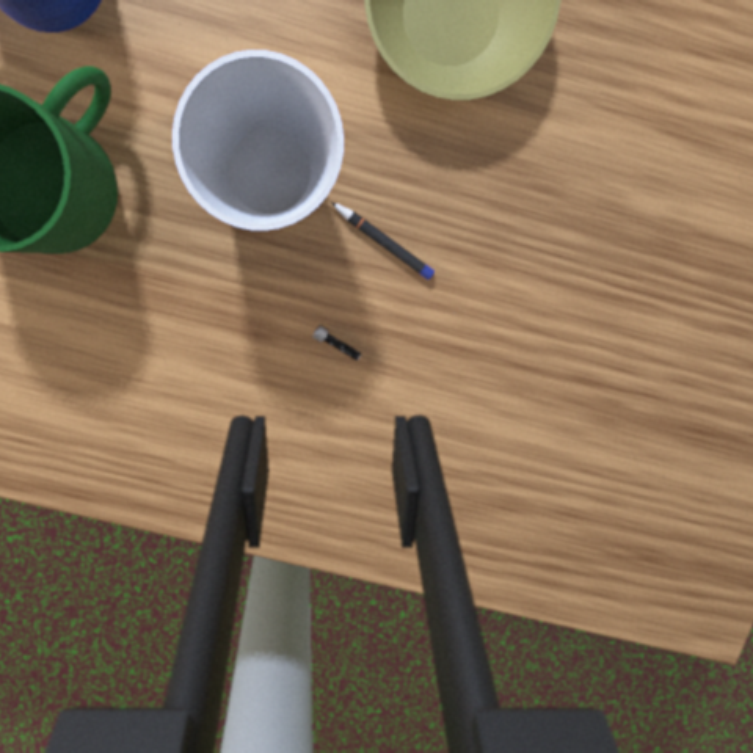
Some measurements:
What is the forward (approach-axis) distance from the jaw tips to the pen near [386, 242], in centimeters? 29 cm
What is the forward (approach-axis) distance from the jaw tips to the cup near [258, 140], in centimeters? 32 cm
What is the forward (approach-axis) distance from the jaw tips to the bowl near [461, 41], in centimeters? 34 cm
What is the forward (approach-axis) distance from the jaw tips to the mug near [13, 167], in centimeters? 30 cm
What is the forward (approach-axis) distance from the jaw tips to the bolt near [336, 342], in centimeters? 26 cm
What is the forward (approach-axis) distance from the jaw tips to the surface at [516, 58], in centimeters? 32 cm
